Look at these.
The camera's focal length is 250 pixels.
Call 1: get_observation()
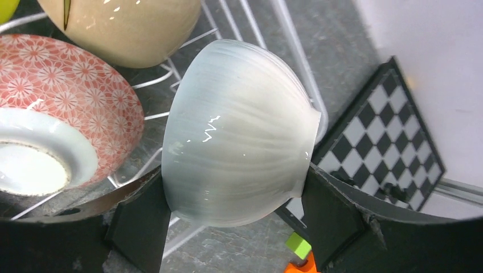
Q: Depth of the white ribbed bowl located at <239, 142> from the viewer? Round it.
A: It's about 11 centimeters away.
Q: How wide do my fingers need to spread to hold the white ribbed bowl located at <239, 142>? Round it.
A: Probably around 7 centimeters.
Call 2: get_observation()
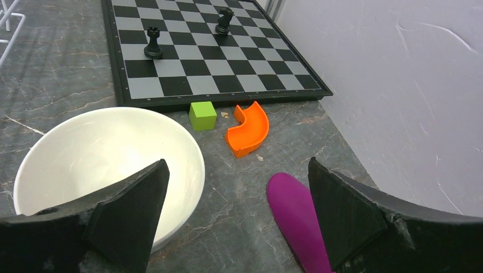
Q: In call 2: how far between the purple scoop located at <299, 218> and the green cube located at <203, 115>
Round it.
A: About 15 centimeters.
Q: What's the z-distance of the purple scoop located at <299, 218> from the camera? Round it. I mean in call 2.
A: Maybe 23 centimeters.
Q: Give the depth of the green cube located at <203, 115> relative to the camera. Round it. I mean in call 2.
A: 28 centimeters or so.
